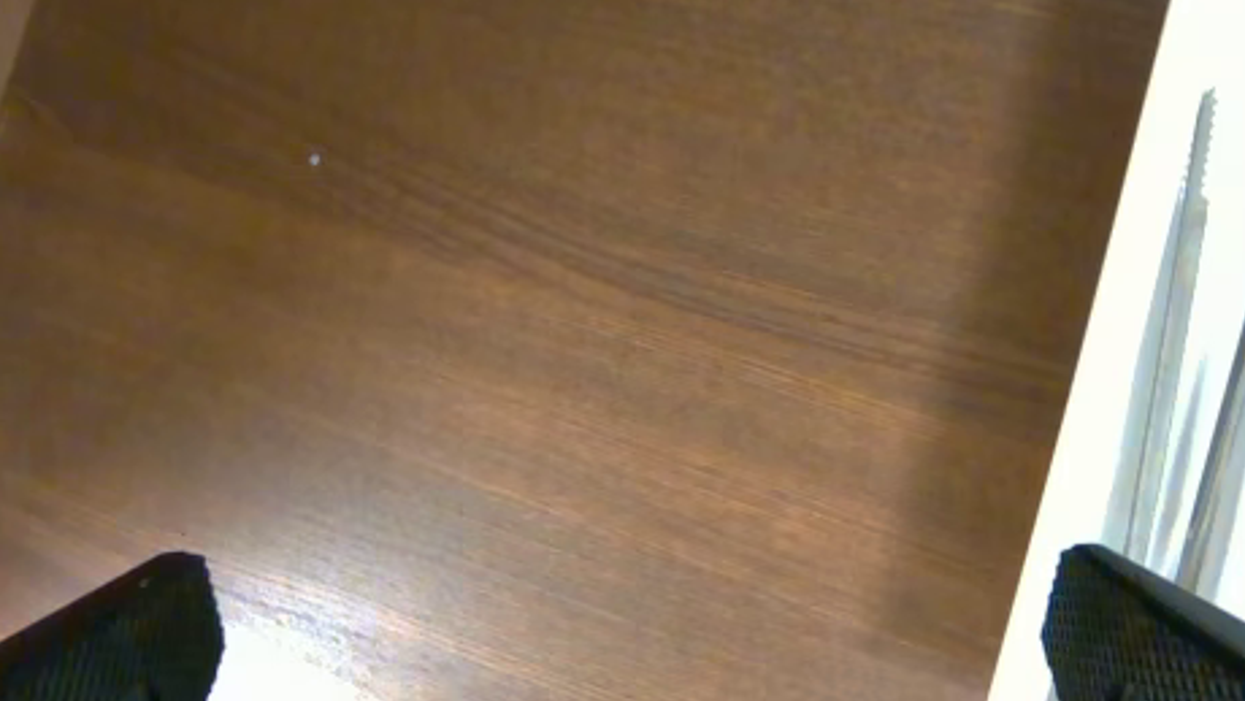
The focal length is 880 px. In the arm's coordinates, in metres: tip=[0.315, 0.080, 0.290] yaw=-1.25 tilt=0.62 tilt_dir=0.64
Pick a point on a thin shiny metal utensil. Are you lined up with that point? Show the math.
Thin shiny metal utensil: at (1151, 472)
Spot straight below the gripper: (786, 452)
Offset right in the image ≈ 0.145 m
Offset up in the image ≈ -0.006 m
Image right, in the arm's axes = (cos(yaw), sin(yaw)) = (cos(-1.25), sin(-1.25)) = (0.315, -0.949)
Image up, in the arm's axes = (-sin(yaw), cos(yaw)) = (0.949, 0.315)
Move = offset right × image right + offset up × image up = 0.145 × (0.315, -0.949) + (-0.006) × (0.949, 0.315) = (0.040, -0.139) m
Goal = tip + move = (0.315, 0.080) + (0.040, -0.139) = (0.355, -0.059) m
Length of the move = √(0.040² + (-0.139)²) = 0.145 m
Lined up (within 0.02 m)? 0.145 ≥ 0.02, so no
